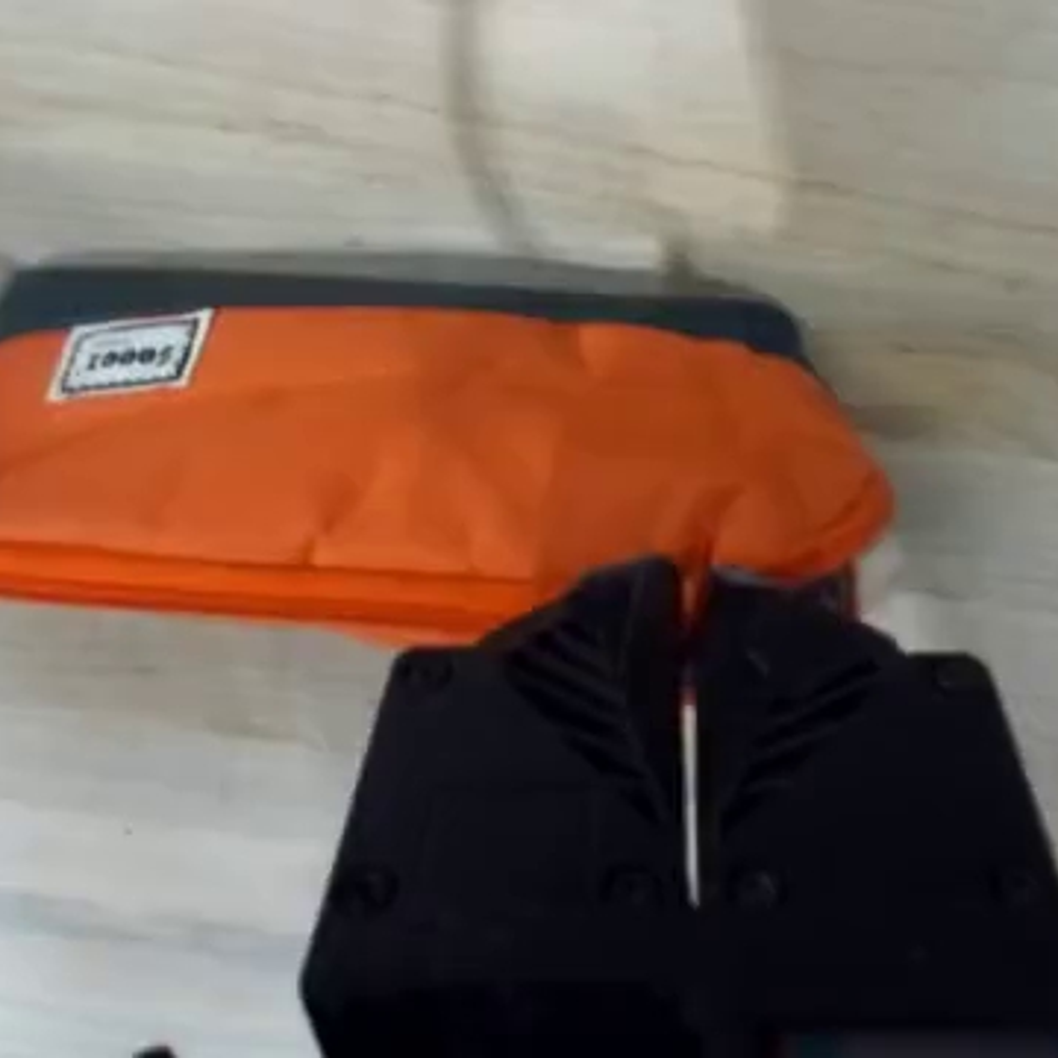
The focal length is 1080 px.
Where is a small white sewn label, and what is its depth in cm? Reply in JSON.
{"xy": [127, 354], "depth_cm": 24.9}
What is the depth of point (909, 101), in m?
0.24
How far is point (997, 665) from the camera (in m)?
0.31
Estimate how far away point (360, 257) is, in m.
0.27
